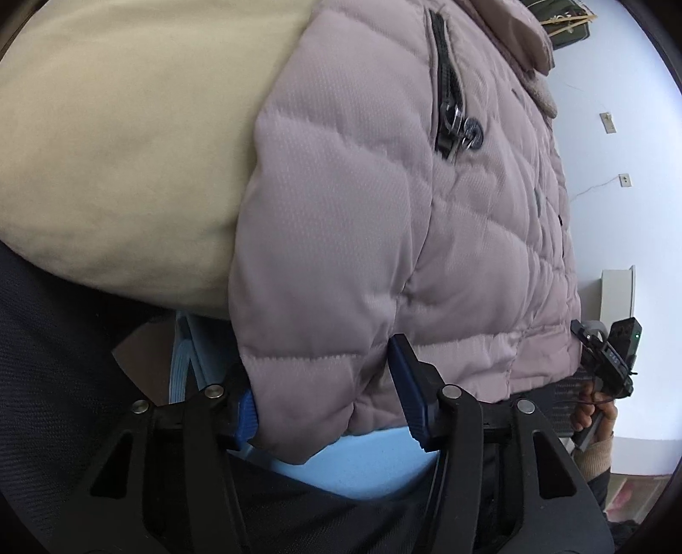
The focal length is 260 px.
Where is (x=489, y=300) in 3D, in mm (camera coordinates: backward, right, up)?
(-159, 101, -16)

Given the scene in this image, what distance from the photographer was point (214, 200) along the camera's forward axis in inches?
3.21

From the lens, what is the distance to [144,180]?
0.229ft

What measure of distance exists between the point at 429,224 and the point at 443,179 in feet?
0.092

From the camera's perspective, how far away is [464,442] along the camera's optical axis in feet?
0.183

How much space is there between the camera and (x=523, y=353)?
0.249m

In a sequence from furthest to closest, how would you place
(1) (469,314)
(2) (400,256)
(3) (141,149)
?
(1) (469,314) > (2) (400,256) > (3) (141,149)

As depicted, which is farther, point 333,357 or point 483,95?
point 483,95

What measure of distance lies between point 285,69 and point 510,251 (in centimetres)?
17.9

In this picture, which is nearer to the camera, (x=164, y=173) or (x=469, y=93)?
(x=164, y=173)

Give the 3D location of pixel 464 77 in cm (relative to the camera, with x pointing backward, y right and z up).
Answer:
(-12.9, 8.6, 13.7)

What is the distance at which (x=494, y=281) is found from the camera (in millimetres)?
156

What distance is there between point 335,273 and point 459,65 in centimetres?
17.3

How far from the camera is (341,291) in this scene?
0.308ft

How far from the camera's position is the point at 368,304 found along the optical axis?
102mm

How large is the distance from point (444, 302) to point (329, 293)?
7.8 centimetres

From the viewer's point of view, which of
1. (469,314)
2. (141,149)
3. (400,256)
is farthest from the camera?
(469,314)

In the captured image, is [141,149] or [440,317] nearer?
[141,149]

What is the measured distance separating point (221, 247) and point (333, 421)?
0.297 ft

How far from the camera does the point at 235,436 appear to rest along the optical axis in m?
0.061

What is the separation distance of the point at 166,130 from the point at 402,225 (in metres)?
0.101

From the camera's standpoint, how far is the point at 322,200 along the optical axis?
8.6 centimetres

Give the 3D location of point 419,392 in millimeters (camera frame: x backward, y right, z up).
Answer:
(-81, 26, -39)
